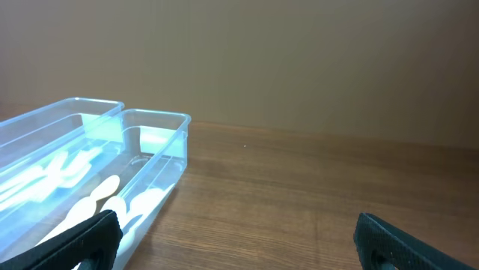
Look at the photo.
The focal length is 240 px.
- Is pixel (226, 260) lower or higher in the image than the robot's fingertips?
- lower
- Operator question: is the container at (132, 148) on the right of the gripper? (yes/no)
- no
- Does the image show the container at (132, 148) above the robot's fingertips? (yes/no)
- yes
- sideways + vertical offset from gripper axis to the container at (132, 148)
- 0.210 meters to the left and 0.154 meters down
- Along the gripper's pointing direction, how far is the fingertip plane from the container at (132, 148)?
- 0.351 meters
